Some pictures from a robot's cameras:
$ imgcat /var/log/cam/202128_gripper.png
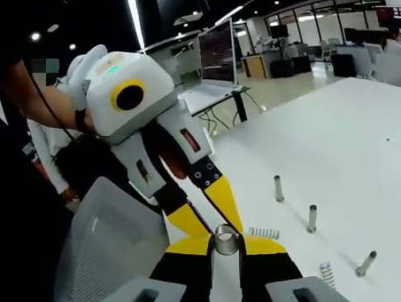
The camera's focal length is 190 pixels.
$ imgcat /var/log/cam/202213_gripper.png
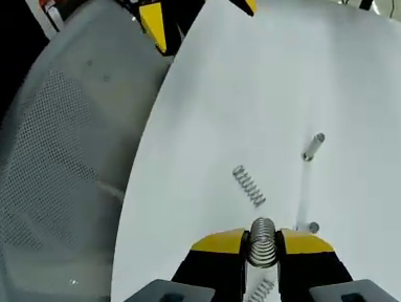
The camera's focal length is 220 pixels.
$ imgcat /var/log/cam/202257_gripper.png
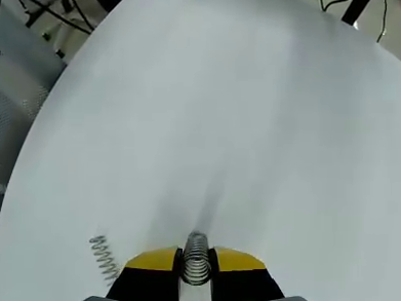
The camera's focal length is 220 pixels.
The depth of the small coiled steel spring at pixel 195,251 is 0.111m.
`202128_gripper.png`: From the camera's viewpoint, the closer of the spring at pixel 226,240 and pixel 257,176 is the spring at pixel 226,240.
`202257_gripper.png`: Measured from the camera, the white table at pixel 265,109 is 0.221m away.
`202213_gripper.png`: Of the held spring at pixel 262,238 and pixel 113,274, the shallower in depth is the held spring at pixel 262,238.
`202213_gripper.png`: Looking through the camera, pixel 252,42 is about 0.348m away.
